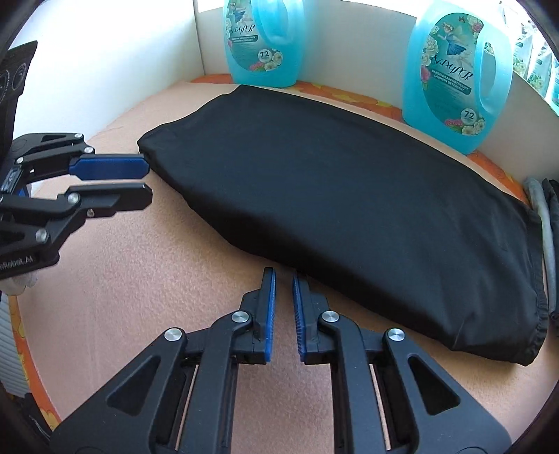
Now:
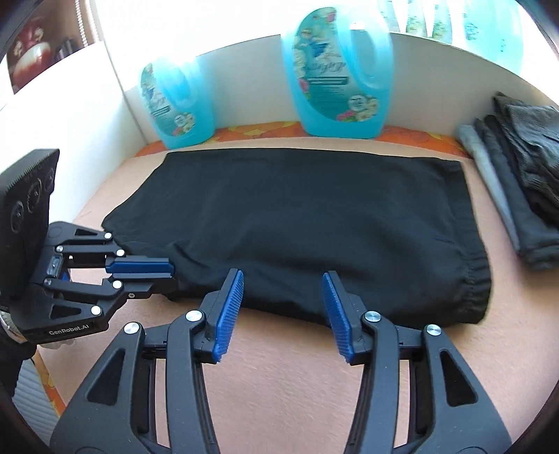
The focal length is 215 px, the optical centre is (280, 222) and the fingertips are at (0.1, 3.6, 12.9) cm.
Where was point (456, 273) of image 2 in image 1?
[534, 318]
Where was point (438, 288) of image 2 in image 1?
[522, 327]
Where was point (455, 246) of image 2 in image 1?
[533, 291]
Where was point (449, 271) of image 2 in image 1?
[531, 314]
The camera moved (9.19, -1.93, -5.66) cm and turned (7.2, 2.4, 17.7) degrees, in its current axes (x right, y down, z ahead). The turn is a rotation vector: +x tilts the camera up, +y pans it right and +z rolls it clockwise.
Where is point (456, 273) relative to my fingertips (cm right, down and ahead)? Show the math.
Same point in image 1: (534, 318)
Lens distortion: too large to triangulate
Depth by eye ≈ 12.0 cm
Right of the camera ≈ 13.5 cm
Down from the camera ≈ 4.0 cm
From the fingertips = (right, down, depth) − fingertips = (13.5, 4.0, 12.0) − (0.1, 3.6, 12.9) = (13.4, 0.4, -0.9) cm
Is that point where the fingertips would close? no
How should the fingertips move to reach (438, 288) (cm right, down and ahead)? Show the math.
Same point in image 1: (522, 327)
Lens distortion: too large to triangulate
Depth by eye ≈ 12.1 cm
Right of the camera ≈ 11.7 cm
Down from the camera ≈ 4.9 cm
From the fingertips = (right, down, depth) − fingertips = (11.7, 4.9, 12.1) − (0.1, 3.6, 12.9) = (11.6, 1.3, -0.8) cm
Is that point where the fingertips would close? no
